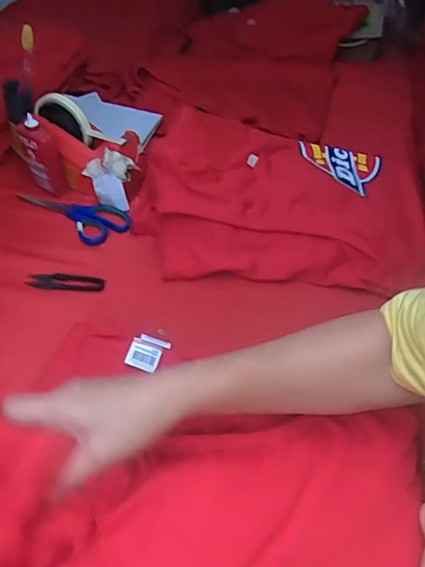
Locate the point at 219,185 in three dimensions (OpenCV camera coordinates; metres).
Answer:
(0.009, -0.127, 0.587)

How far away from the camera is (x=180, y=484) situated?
14.04 inches

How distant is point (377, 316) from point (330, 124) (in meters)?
0.733

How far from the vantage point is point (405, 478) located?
14.66 inches

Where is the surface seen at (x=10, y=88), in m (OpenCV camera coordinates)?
(-0.294, -0.284, 0.655)

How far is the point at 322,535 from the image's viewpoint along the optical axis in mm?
343

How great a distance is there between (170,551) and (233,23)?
40.57 inches

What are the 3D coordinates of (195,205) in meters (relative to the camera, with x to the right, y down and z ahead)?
(-0.021, -0.100, 0.574)

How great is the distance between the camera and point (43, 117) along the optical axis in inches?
25.53

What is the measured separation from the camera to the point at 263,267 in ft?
1.913

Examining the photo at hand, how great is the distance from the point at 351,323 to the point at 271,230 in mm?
236

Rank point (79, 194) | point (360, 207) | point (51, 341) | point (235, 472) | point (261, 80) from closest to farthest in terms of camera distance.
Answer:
point (235, 472), point (51, 341), point (360, 207), point (79, 194), point (261, 80)

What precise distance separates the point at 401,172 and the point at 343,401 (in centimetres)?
43.6

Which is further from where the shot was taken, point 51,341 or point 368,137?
point 368,137

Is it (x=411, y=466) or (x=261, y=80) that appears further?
(x=261, y=80)

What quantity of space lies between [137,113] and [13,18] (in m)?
0.570

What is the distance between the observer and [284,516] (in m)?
0.350

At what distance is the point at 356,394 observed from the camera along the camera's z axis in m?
0.364

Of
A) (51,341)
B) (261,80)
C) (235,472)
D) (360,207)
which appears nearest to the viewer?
(235,472)

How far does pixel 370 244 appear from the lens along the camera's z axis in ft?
1.883

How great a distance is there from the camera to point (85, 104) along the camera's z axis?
86.4 cm

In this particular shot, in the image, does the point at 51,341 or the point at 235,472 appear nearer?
the point at 235,472

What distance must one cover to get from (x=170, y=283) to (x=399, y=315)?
30.7 centimetres
